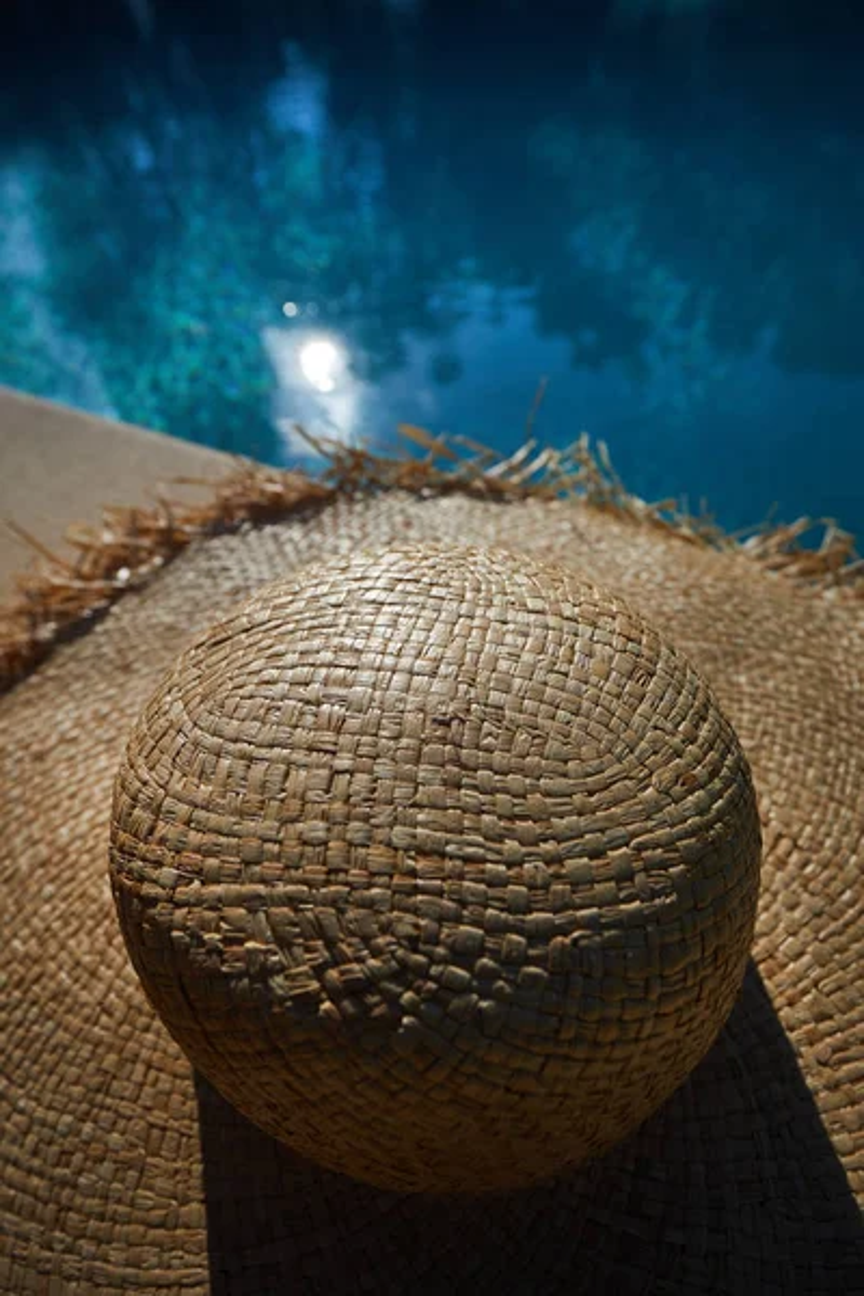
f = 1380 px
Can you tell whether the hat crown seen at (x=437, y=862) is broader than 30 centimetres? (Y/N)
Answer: N.
